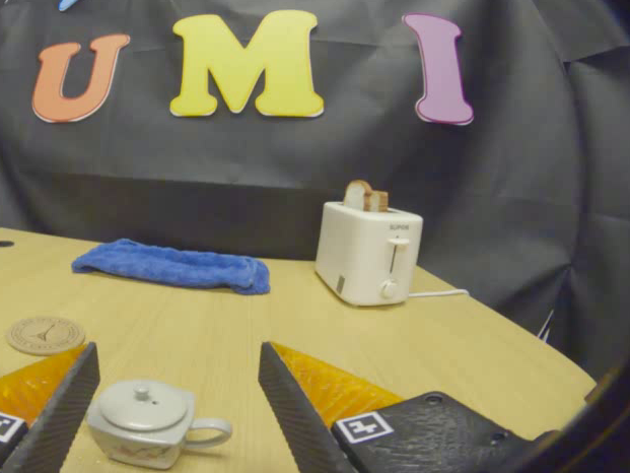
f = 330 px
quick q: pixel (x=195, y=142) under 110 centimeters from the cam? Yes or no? yes
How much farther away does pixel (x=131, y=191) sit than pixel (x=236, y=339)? 29.2 centimeters
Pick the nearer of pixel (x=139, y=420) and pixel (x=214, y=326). pixel (x=139, y=420)
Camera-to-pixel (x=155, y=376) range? 26.1 centimeters
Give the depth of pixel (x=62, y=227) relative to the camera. 66.5 centimeters
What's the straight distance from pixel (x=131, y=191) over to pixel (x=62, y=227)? 25.4 centimeters
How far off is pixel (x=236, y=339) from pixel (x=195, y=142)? 52.1 centimeters
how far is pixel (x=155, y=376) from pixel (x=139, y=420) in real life 14.6 centimeters
